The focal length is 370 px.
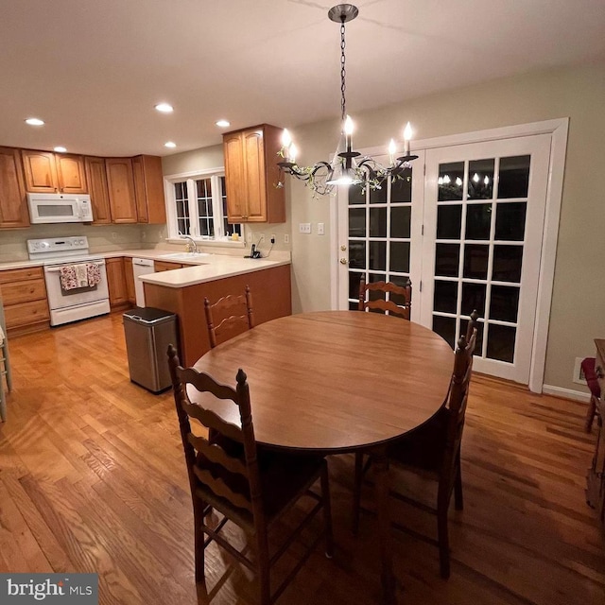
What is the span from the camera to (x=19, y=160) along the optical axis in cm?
454

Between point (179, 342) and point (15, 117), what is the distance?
8.25 feet

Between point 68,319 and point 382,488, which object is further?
point 68,319

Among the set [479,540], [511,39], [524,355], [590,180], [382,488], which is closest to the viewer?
[382,488]

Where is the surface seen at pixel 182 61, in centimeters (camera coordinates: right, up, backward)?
(-72, 145, -222)

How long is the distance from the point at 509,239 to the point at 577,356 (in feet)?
3.22

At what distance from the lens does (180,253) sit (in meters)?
5.17

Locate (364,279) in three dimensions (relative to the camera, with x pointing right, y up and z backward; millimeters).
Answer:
(608, 228, -3617)

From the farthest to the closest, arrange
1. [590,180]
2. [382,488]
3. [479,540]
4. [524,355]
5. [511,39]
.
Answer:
[524,355] → [590,180] → [511,39] → [479,540] → [382,488]

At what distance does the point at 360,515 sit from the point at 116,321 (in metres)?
4.44

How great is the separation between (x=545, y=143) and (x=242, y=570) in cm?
313

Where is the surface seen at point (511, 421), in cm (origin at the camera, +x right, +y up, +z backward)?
(142, -80, -250)

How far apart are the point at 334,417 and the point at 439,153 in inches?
101

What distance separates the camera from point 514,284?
2.86 metres

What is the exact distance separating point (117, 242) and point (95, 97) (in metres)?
3.46

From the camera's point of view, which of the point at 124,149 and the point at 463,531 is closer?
the point at 463,531

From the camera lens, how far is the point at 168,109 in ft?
10.3

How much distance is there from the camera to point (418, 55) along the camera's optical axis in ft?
7.29

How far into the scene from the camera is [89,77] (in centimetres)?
242

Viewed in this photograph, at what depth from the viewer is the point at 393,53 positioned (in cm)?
219

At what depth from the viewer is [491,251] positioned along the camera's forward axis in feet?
9.55

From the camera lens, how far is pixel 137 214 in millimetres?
5574

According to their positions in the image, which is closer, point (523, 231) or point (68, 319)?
point (523, 231)
